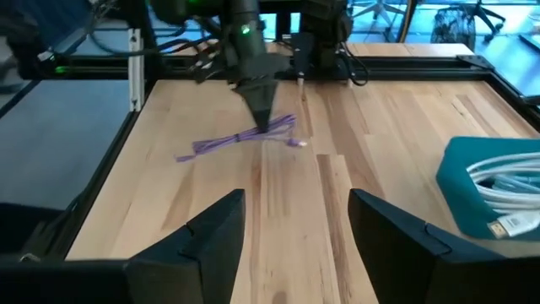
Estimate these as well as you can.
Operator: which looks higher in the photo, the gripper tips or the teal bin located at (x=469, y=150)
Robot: the teal bin located at (x=469, y=150)
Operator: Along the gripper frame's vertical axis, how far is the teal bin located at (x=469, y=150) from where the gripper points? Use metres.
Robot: down by 0.068
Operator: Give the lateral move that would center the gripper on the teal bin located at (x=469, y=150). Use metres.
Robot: right by 0.246
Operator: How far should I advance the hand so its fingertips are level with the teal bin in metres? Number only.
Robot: 0.242
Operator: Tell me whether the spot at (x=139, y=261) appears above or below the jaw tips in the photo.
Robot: below
